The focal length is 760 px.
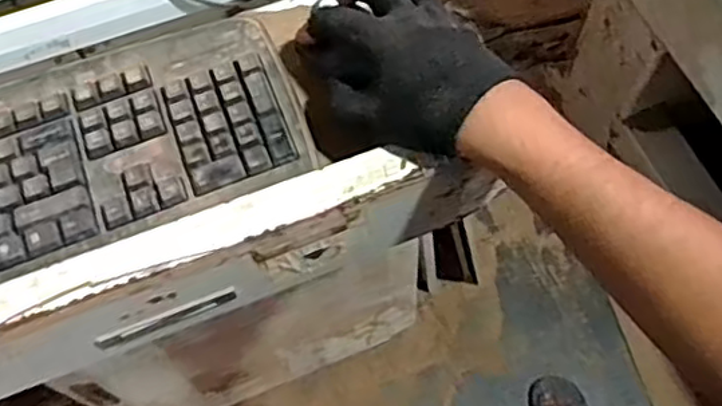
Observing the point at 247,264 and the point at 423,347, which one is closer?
the point at 247,264

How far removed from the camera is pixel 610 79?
1518 mm

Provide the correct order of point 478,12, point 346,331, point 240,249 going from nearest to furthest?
point 240,249
point 346,331
point 478,12

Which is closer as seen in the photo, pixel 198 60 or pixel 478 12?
pixel 198 60

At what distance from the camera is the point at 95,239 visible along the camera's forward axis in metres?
0.523

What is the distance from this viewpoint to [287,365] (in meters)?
1.453

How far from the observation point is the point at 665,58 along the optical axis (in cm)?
128.5

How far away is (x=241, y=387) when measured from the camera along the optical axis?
143.7cm

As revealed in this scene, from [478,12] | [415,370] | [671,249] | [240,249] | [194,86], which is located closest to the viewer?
[671,249]

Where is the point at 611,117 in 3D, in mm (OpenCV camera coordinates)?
(524, -180, 1566)

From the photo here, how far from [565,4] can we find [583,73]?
1.321ft

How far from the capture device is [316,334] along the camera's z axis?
139.0 centimetres

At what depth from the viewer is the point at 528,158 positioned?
453 mm

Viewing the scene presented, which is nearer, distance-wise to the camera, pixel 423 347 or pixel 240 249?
pixel 240 249

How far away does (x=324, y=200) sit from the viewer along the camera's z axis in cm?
49.9

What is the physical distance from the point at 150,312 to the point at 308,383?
113.3 cm

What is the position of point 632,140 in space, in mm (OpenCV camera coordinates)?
(561, -131, 1546)

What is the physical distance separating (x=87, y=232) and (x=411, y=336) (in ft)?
3.820

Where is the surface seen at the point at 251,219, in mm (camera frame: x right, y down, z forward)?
(-69, 9, 491)

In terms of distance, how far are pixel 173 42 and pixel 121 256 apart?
18.6 centimetres

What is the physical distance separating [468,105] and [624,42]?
3.584 feet

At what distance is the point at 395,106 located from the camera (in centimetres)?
48.0

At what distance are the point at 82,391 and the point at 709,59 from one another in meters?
1.064
